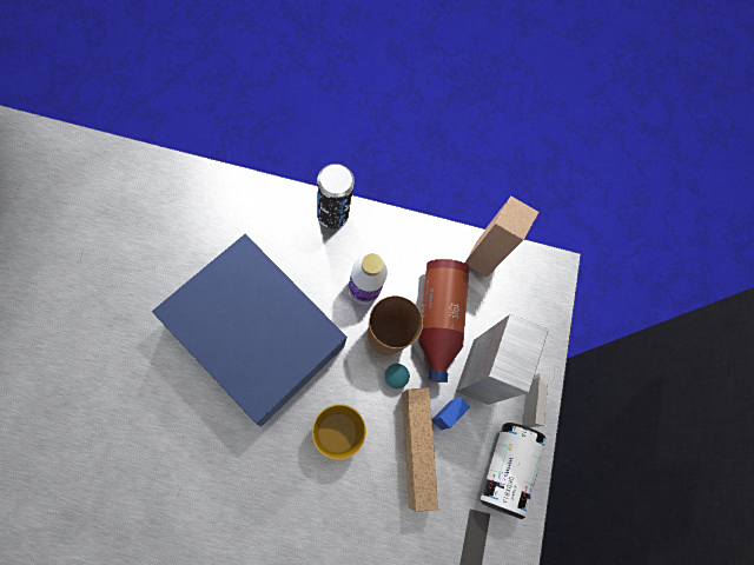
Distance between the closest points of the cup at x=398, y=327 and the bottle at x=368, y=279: 2.1 cm
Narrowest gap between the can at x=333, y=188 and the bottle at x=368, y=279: 8.2 cm
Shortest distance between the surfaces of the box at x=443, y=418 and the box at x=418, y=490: 1.1 cm
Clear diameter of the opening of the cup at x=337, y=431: 7.1 cm
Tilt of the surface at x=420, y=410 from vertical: 90°
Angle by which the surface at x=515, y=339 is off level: 0°
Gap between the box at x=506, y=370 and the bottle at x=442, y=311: 1.8 cm
